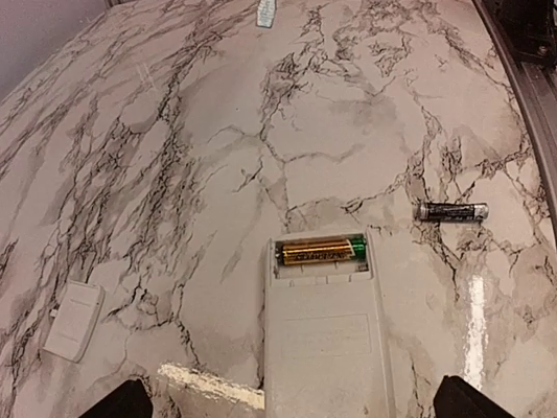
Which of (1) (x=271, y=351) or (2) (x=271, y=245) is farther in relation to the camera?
(2) (x=271, y=245)

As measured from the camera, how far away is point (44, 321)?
0.187m

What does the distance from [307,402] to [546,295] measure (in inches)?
5.40

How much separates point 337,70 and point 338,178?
13.3 cm

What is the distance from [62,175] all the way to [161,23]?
320 mm

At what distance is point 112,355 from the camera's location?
0.168 m

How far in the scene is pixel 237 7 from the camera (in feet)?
1.475

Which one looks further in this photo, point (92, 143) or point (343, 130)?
point (92, 143)

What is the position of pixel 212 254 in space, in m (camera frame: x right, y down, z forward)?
(-0.038, 0.026, 0.199)

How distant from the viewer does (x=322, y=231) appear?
197 mm

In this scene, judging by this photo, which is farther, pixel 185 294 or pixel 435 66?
pixel 435 66

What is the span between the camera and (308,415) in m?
0.122

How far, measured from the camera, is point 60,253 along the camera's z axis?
0.219m

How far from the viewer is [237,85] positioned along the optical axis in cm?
30.8

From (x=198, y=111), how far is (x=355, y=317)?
0.725 ft

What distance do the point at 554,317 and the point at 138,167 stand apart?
0.293 metres

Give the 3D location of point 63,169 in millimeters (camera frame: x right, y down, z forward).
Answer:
(-196, -37, 280)

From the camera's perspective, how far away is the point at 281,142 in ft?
0.813

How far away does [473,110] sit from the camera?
242 mm

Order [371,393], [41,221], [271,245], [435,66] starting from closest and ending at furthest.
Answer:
[371,393]
[271,245]
[41,221]
[435,66]

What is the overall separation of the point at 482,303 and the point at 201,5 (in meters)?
0.549

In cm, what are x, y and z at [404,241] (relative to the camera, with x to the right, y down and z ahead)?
(6.9, 1.8, 18.4)

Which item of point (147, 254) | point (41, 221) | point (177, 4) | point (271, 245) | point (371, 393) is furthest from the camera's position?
point (177, 4)
